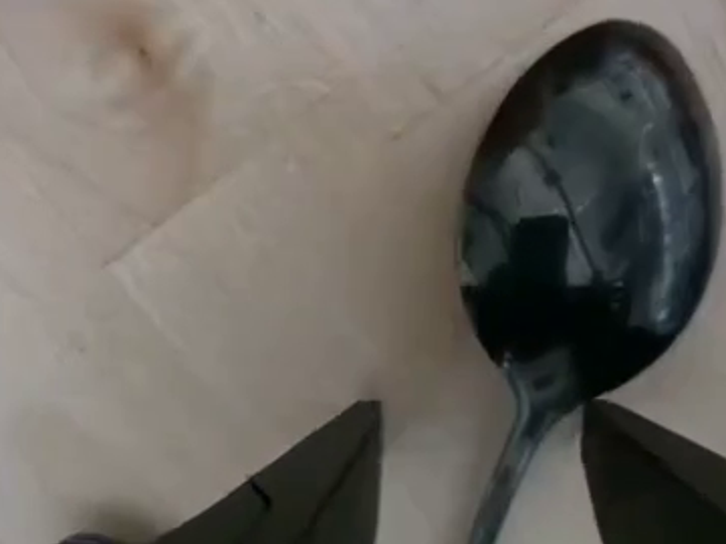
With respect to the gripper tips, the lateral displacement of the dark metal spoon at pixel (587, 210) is 0.013 m to the right.
